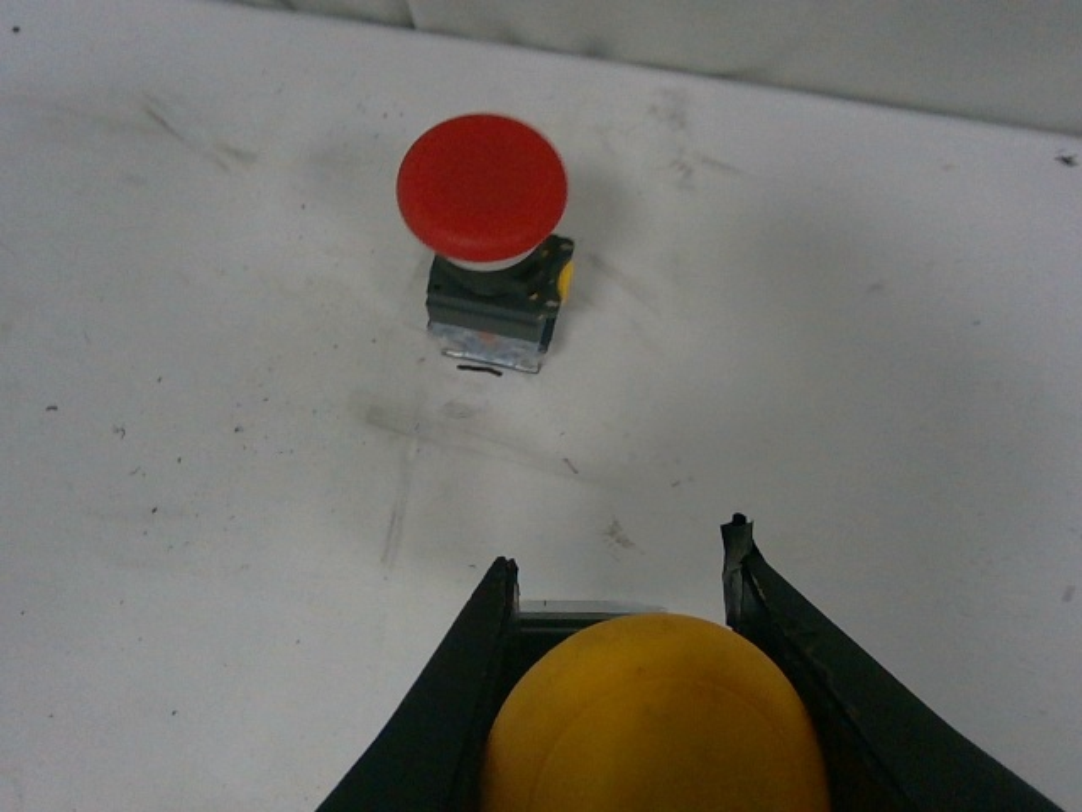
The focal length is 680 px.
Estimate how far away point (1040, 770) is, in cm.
18.0
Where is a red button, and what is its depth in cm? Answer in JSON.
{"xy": [482, 181], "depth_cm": 15.0}
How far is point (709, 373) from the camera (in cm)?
21.5
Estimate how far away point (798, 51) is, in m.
0.230
